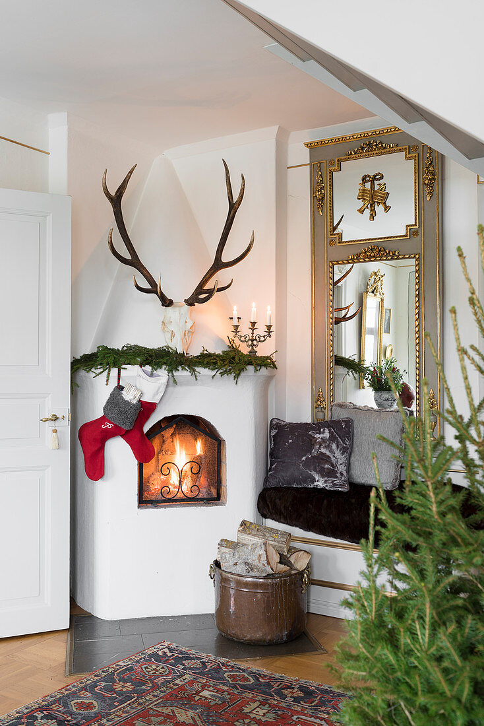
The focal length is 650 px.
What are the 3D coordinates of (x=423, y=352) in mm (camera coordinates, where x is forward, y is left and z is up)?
(3754, -1056, 63)

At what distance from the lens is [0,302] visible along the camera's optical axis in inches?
132

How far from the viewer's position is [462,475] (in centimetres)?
363

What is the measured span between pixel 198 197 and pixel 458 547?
367 centimetres

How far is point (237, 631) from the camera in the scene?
3.21 m

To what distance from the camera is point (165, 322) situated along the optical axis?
12.5 ft

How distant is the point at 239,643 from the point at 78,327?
200 centimetres

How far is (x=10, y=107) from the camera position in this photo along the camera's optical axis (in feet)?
12.2

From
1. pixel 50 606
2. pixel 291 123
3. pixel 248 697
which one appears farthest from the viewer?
pixel 291 123

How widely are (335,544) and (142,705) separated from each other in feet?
4.77

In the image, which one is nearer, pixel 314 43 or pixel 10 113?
pixel 314 43

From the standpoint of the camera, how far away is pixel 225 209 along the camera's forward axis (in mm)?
4344

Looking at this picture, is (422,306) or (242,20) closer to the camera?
(242,20)

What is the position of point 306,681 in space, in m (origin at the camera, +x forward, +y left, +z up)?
(2.78, -0.28, -1.37)

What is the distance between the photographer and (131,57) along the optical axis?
124 inches

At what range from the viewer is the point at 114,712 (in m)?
2.49

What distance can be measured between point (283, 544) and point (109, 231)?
207 centimetres

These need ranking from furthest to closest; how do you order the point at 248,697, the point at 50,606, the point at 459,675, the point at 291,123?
the point at 291,123 > the point at 50,606 > the point at 248,697 > the point at 459,675

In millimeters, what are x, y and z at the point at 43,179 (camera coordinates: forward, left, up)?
(3895, 1199, 1107)

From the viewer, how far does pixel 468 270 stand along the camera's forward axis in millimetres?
3650

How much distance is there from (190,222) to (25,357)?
158 cm

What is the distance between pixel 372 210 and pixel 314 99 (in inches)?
28.7

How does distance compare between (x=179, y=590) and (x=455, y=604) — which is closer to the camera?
(x=455, y=604)
